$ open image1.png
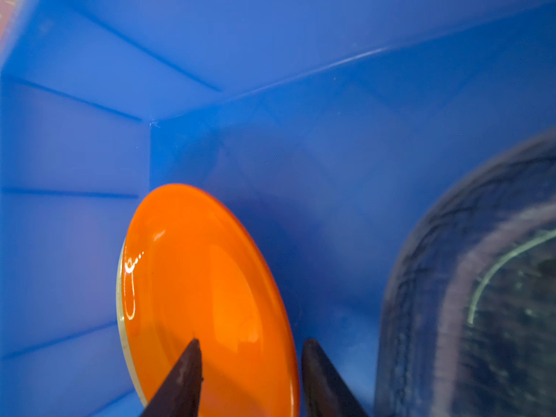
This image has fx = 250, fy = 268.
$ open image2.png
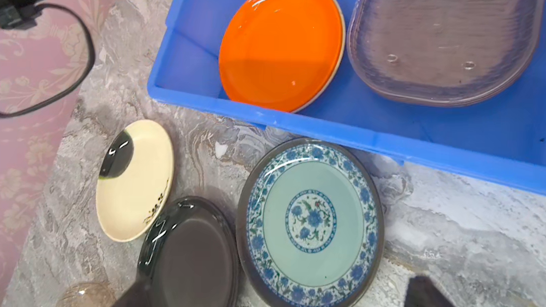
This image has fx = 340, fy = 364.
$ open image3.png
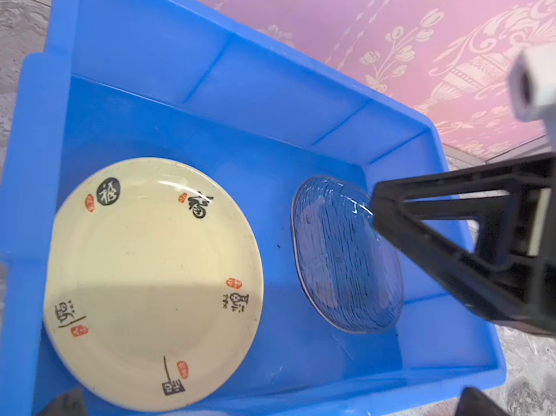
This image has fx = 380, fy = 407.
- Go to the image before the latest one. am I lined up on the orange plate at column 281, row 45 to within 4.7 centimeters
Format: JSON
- {"value": true}
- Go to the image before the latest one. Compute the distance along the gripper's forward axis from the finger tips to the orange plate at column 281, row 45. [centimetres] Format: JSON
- {"value_cm": 31.4}
